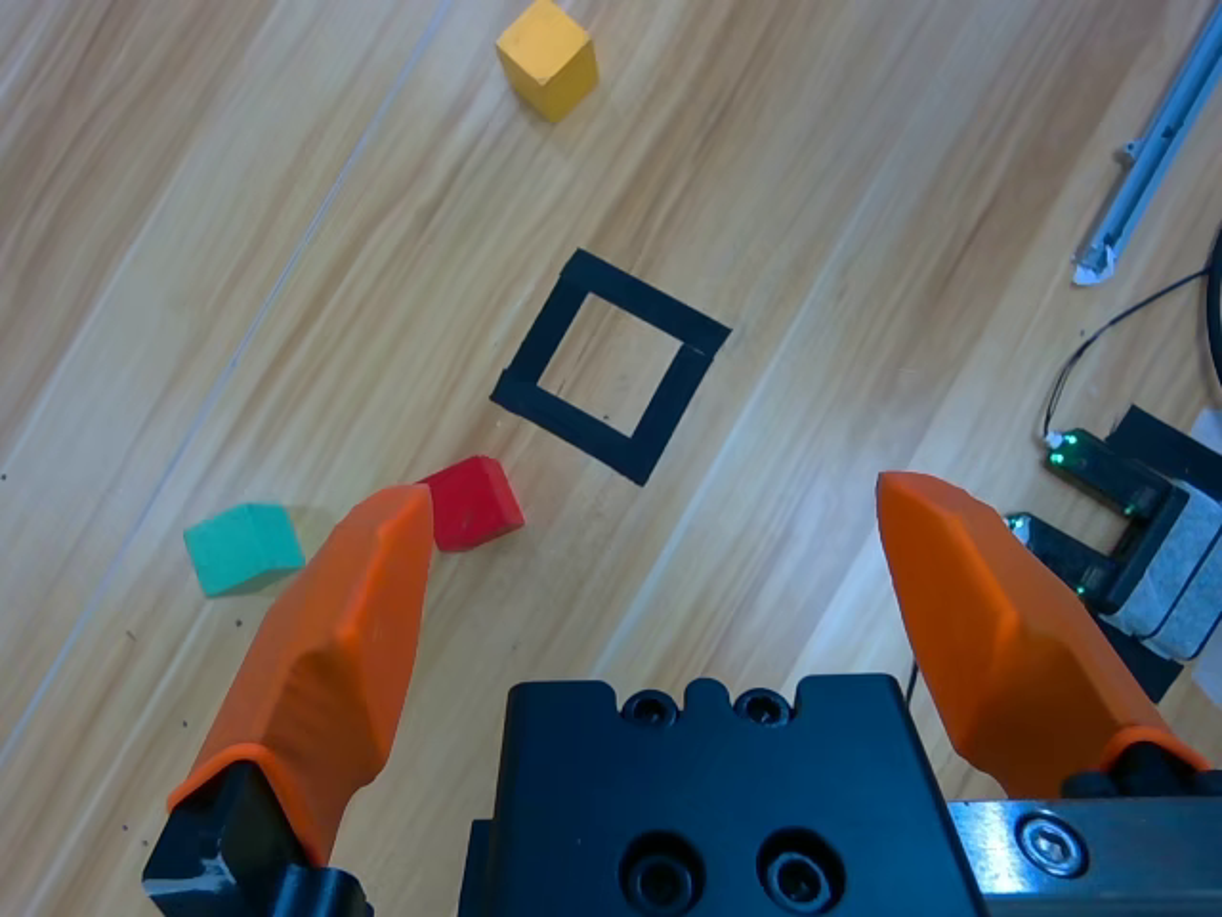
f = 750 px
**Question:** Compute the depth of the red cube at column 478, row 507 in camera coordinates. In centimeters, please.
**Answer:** 38.9

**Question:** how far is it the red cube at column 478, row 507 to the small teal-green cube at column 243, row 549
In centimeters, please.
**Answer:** 13.3

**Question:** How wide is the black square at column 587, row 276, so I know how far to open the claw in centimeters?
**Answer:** 10.1

